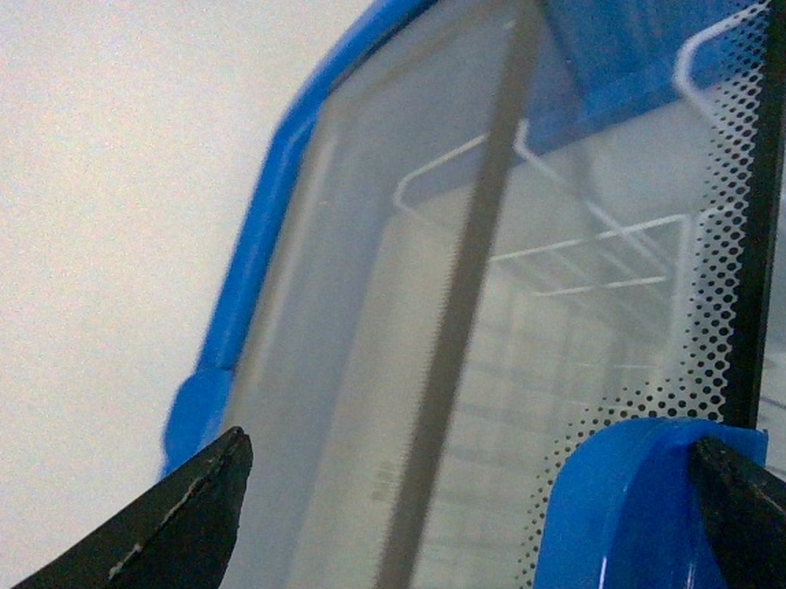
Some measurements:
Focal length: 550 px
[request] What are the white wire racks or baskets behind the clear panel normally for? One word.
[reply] Storage
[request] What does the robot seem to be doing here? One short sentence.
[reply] It seems to be gripping a blue handle-like part to slide a clear panel open or closed.
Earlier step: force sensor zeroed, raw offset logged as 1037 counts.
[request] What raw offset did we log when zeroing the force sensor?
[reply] 1037 counts
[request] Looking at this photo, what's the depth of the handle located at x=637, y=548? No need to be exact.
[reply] 0.09 m
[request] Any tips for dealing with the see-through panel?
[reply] Move it slowly, don't knock it
